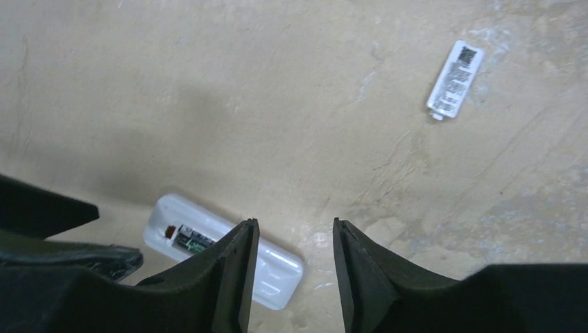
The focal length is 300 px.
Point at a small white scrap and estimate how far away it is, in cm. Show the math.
Position in the image: (464, 60)
Edges: (436, 118), (471, 46)
Apparent span = √((471 - 436)² + (118 - 46)²) = 80 px
Physical span ≈ 6.0 cm
Distance from the camera = focal length · physical span / apparent span = 300 · 6.0 / 80 = 22.5 cm
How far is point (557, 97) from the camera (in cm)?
22.7
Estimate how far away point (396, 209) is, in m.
0.246
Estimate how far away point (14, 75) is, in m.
0.252
